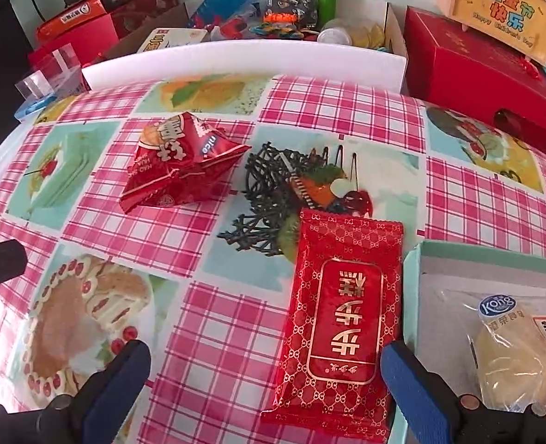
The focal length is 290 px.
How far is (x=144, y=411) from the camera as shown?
11.0 centimetres

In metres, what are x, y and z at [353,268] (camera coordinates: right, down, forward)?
(0.041, 0.023, 0.139)

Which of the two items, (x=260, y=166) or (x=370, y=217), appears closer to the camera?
(x=370, y=217)

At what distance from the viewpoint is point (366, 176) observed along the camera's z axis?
0.573 ft

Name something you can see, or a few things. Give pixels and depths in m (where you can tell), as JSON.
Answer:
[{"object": "wrapped bun", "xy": [523, 349]}, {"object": "white board", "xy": [245, 58], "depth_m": 0.254}, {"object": "yellow carry box", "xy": [504, 8]}, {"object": "teal box", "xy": [412, 257], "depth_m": 0.121}, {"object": "puffy red snack bag", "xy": [176, 160], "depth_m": 0.141}]

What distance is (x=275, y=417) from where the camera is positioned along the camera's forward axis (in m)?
0.104

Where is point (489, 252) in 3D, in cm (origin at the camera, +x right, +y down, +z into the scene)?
(11.5, 1.2, 11.8)

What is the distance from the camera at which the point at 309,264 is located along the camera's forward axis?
14.1 cm

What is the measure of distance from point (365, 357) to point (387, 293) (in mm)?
34

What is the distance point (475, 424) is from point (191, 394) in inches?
4.83

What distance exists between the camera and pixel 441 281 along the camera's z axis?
0.435 ft

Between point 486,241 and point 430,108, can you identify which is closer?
point 486,241

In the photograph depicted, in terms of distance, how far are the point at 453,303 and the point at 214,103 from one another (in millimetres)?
222

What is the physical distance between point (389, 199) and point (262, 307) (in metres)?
0.101

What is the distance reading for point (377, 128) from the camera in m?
0.191

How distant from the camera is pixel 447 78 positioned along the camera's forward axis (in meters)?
0.243

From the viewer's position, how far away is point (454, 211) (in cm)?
15.8

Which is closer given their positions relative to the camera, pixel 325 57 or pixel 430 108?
pixel 430 108
